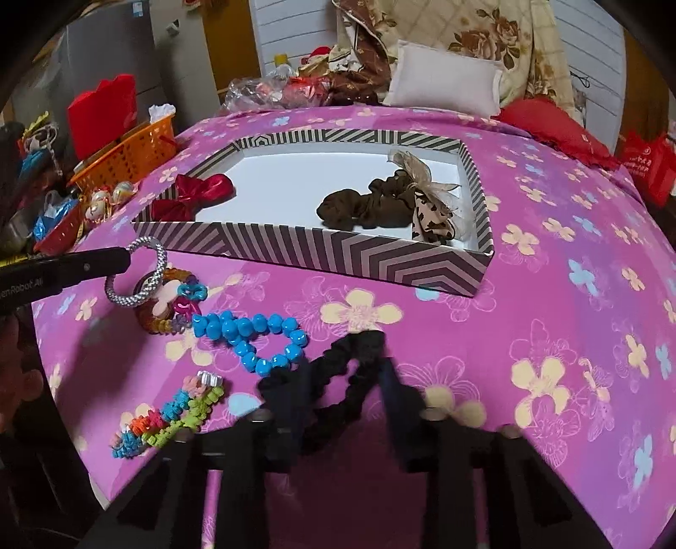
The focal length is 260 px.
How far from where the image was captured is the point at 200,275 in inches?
7.48

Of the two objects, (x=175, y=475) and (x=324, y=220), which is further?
(x=324, y=220)

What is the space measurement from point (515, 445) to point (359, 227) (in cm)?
18.1

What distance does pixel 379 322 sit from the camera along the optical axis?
148 millimetres

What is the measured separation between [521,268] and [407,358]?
121mm

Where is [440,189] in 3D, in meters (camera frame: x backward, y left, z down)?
(-0.167, -0.073, -0.080)

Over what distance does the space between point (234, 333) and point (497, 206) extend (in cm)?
26.0

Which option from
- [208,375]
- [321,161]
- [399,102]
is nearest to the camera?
[208,375]

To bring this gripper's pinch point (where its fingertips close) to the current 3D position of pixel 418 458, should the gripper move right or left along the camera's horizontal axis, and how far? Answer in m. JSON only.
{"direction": "right", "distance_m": 0.022}

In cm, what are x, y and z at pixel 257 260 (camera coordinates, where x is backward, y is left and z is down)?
(-18.7, 6.1, -3.0)

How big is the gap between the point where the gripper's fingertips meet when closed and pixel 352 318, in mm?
35

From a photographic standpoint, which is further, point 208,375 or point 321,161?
point 321,161

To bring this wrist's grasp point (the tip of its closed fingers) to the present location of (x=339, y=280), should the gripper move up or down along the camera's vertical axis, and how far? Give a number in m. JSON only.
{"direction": "up", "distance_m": 0.050}

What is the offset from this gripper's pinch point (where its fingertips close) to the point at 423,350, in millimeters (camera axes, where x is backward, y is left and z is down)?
(-5, -44, -9)

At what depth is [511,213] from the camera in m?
0.21

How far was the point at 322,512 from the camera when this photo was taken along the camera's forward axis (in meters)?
0.09

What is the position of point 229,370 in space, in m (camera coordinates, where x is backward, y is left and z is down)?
(-0.136, 0.063, 0.040)

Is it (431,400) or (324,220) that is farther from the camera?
(324,220)

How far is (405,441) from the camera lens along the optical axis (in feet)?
0.23

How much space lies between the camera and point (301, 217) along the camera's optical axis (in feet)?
0.72

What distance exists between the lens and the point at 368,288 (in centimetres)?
16.4

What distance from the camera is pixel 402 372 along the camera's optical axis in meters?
0.13

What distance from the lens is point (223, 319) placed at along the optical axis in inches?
5.63

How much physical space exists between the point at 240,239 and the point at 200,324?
0.07 m

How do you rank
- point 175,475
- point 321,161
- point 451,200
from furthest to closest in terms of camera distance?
point 321,161 > point 451,200 > point 175,475

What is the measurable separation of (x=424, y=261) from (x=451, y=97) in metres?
0.85

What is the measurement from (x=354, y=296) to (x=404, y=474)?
0.348 ft
